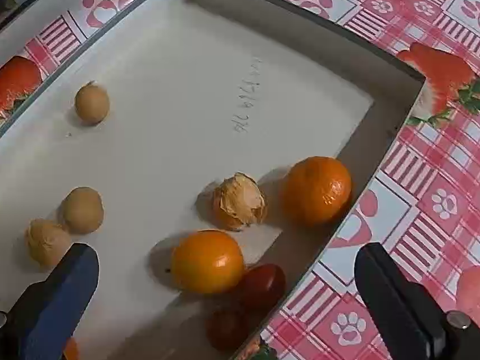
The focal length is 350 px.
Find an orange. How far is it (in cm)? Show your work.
Location: (317, 184)
Endpoints: (296, 221), (335, 159)
Span in pixels = sqrt((335 - 296)**2 + (221 - 159)**2) = 73 px
Physical span ~ 3.6 cm
Distance from the camera = focal length * physical span / span in pixels = 350 * 3.6 / 73 = 17.3 cm
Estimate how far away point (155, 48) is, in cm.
26.1
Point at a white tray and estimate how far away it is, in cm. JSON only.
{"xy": [219, 77], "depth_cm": 23.9}
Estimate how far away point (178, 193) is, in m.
0.205
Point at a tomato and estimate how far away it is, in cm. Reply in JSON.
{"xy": [260, 289], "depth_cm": 15.7}
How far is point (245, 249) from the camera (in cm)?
18.7
